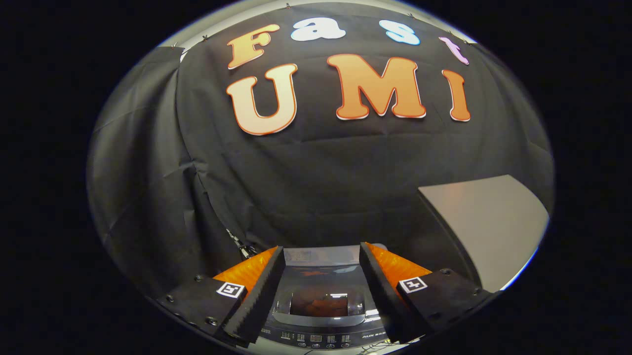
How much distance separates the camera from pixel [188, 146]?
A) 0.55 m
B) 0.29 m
A

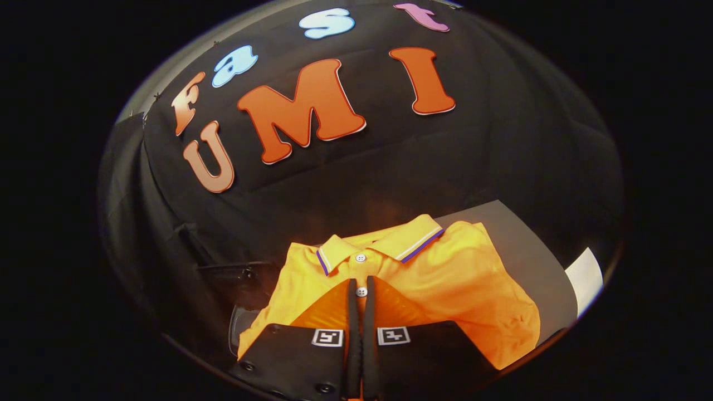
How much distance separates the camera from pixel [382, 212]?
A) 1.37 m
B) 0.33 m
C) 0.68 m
C

